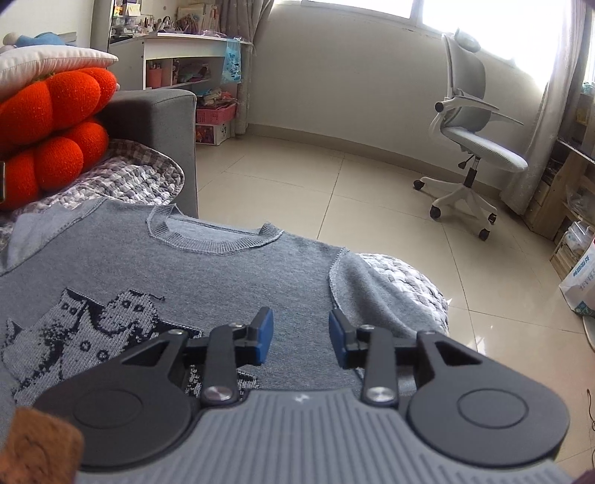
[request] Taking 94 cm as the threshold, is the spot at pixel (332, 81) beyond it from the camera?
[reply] Yes
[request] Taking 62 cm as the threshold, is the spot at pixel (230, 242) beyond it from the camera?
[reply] No
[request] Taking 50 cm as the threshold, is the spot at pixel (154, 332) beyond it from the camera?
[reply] No
